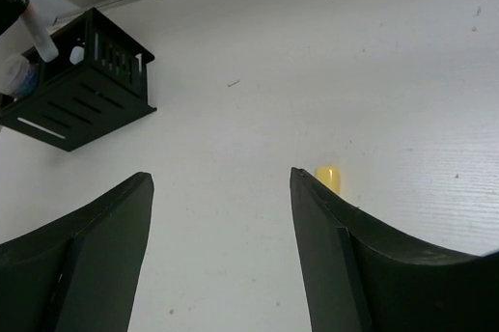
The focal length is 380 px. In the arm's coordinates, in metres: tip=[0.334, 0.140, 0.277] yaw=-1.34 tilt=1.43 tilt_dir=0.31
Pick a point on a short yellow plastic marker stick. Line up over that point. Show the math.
Short yellow plastic marker stick: pixel (327, 175)
Going straight down, the gripper lands at: (369, 273)
Error right in the picture ≈ -0.019 m
Error up in the picture ≈ 0.092 m
Picture right, in the arm's axes = (cos(yaw), sin(yaw)) = (cos(-1.34), sin(-1.34)) = (0.229, -0.973)
Picture up, in the arm's axes = (-sin(yaw), cos(yaw)) = (0.973, 0.229)
Move = error right × picture right + error up × picture up = -0.019 × (0.229, -0.973) + 0.092 × (0.973, 0.229) = (0.085, 0.040) m
Goal = tip + move = (0.334, 0.140) + (0.085, 0.040) = (0.419, 0.180) m
Length of the move = √(0.085² + 0.040²) = 0.094 m
Lined up to begin with (within 0.02 m)? 0.094 ≥ 0.02, so no
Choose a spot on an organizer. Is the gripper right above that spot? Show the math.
Organizer: pixel (79, 102)
Going straight down, the gripper lands at: (369, 273)
Error right in the picture ≈ -0.325 m
Error up in the picture ≈ 0.241 m
Picture right, in the arm's axes = (cos(yaw), sin(yaw)) = (cos(-1.34), sin(-1.34)) = (0.229, -0.973)
Picture up, in the arm's axes = (-sin(yaw), cos(yaw)) = (0.973, 0.229)
Move = error right × picture right + error up × picture up = -0.325 × (0.229, -0.973) + 0.241 × (0.973, 0.229) = (0.160, 0.371) m
Goal = tip + move = (0.334, 0.140) + (0.160, 0.371) = (0.494, 0.511) m
Length of the move = √(0.160² + 0.371²) = 0.404 m
Lined up (within 0.02 m)? 0.404 ≥ 0.02, so no
